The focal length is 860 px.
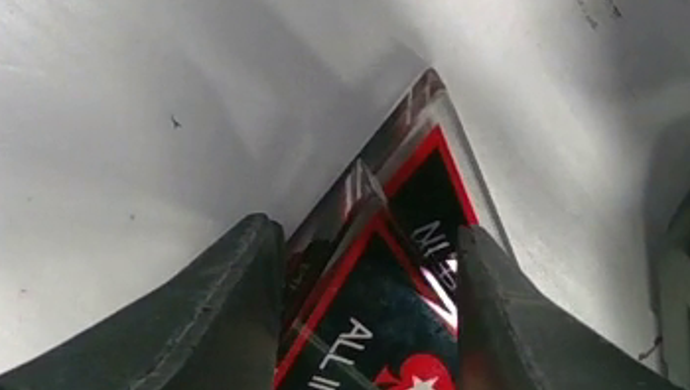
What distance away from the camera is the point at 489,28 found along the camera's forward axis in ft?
0.470

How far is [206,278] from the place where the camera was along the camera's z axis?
111mm

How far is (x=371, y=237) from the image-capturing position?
14.0 centimetres

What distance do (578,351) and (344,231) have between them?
63 mm

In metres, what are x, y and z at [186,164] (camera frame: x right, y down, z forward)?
(-0.027, -0.005, 0.148)

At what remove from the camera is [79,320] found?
6.37 inches

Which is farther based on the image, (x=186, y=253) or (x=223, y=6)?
(x=186, y=253)

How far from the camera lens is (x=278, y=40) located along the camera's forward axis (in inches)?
5.47

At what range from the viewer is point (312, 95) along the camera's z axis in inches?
5.70

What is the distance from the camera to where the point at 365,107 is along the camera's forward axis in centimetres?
14.7

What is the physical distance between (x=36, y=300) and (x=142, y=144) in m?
0.037

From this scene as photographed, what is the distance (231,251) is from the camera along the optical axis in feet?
0.405

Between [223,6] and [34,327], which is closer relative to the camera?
[223,6]

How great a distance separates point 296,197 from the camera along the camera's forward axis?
0.155 meters

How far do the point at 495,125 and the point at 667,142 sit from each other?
3.6 centimetres

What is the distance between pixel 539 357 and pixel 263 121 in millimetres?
75

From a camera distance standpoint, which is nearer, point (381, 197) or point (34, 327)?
point (381, 197)

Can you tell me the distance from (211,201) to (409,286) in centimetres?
3.8

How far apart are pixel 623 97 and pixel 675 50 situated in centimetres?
1.2

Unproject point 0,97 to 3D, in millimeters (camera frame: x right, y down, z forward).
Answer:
(-54, -16, 137)

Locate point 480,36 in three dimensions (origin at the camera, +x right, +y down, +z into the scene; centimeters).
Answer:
(2.3, -2.7, 14.3)
